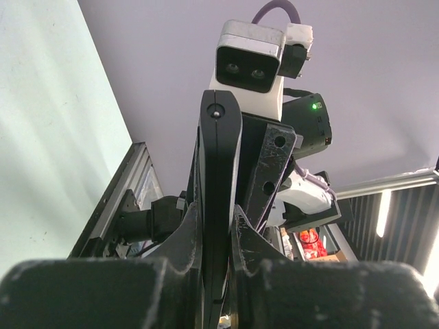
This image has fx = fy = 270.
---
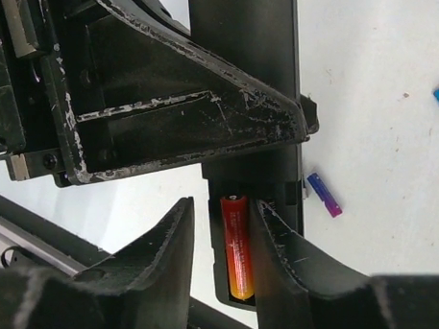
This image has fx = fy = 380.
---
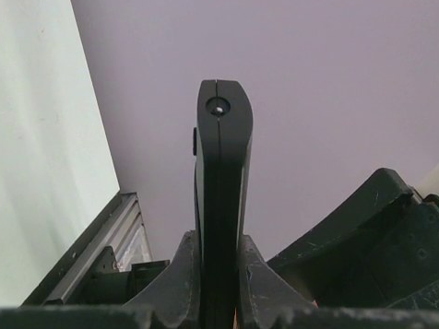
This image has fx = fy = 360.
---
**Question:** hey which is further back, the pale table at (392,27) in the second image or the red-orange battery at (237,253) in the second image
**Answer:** the pale table

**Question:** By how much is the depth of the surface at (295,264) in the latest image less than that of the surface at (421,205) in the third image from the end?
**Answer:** 243.2 centimeters

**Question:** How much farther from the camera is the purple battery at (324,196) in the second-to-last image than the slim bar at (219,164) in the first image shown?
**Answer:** 25.3 centimeters

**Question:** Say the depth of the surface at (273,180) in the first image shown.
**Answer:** 18.7 centimeters

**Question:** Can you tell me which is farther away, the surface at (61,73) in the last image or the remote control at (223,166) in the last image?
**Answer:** the surface at (61,73) in the last image

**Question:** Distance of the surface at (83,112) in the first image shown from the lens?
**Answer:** 49.0 centimeters

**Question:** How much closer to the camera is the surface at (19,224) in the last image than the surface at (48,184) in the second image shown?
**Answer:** 11.1 centimeters

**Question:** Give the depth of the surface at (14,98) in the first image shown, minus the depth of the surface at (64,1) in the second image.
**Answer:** 19.7 centimeters

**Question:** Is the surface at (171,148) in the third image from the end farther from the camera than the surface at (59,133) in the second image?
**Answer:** yep

